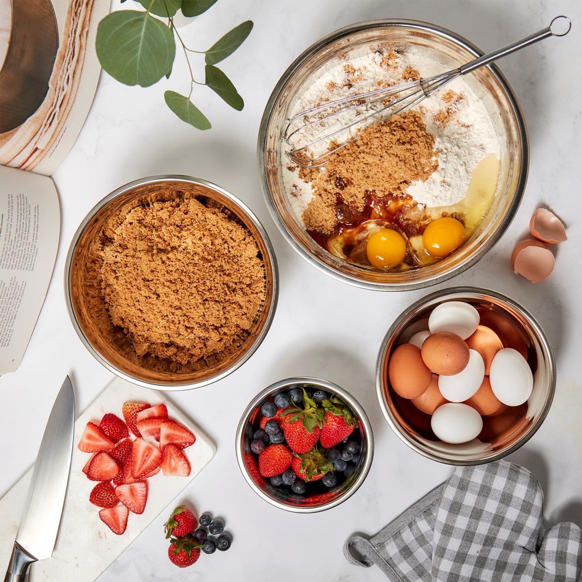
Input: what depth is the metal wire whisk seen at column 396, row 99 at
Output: 26.6 inches
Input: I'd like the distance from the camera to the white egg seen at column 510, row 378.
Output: 26.3 inches
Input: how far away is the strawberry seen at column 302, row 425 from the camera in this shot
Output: 27.7 inches
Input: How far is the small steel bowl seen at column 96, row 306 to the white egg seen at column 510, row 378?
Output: 15.5 inches
